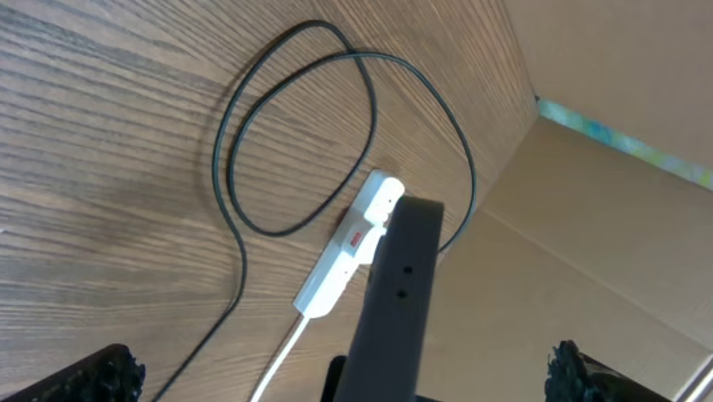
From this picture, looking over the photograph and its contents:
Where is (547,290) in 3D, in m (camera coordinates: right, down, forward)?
(0.344, 0.162, 0.777)

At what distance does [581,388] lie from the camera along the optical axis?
0.279 feet

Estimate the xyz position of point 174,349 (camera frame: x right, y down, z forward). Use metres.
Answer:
(-0.186, 0.152, 0.432)

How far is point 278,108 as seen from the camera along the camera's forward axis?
374mm

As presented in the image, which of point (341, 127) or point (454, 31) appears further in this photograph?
point (454, 31)

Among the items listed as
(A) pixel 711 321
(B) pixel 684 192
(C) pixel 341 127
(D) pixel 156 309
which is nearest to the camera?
(D) pixel 156 309

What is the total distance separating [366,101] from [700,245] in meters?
0.606

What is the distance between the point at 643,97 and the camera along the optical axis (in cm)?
57.0

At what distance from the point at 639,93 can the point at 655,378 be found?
1.461 feet

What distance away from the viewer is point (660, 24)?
425mm

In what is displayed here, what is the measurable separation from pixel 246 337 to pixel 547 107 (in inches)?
26.16

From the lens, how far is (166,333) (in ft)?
1.356

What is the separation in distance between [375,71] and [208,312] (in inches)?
11.81

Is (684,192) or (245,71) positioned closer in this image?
(245,71)

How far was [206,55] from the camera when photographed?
30.3 centimetres

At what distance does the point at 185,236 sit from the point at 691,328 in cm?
74.8

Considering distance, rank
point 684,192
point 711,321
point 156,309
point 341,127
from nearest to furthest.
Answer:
point 156,309 → point 341,127 → point 711,321 → point 684,192

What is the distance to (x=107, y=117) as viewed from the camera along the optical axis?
27.5 cm

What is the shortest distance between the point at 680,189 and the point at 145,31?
31.55 inches

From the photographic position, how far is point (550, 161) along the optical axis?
0.822 m

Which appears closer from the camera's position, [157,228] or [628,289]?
[157,228]

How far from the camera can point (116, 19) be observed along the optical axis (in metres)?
0.252

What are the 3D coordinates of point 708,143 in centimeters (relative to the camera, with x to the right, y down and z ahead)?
(46.4, -7.6, 57.5)
